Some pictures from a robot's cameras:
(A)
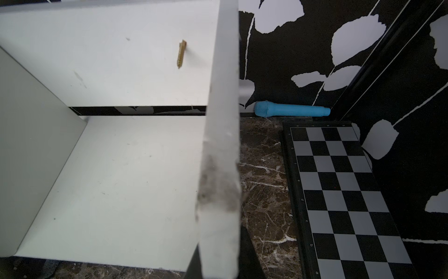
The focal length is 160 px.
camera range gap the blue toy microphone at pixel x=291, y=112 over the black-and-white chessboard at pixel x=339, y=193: 140 mm
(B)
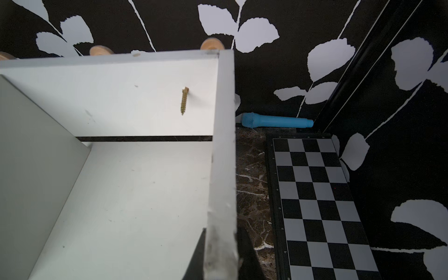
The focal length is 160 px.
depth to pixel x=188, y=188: 181 mm
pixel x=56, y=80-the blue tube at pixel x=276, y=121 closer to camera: pixel x=56, y=80
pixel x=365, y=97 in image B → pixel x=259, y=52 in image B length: 259 mm
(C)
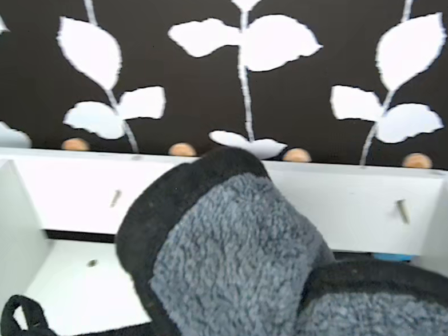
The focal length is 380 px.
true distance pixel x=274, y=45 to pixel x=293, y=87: 64 mm
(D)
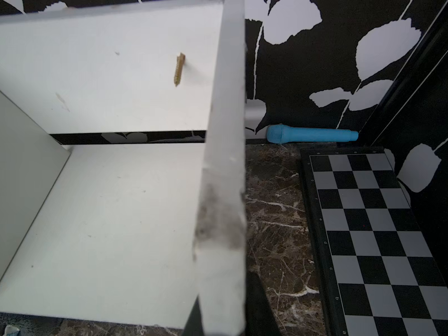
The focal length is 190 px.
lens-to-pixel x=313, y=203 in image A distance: 331 mm
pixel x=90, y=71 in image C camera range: 554 mm
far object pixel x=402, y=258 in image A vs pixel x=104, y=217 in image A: pixel x=402, y=258 in image A
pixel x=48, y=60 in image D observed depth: 135 mm
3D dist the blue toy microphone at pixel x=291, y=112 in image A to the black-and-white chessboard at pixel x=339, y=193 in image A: 237 mm
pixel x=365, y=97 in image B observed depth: 355 mm
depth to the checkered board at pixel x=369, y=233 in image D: 326 mm
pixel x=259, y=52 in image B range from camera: 353 mm
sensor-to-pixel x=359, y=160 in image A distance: 366 mm
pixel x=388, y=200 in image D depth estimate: 350 mm
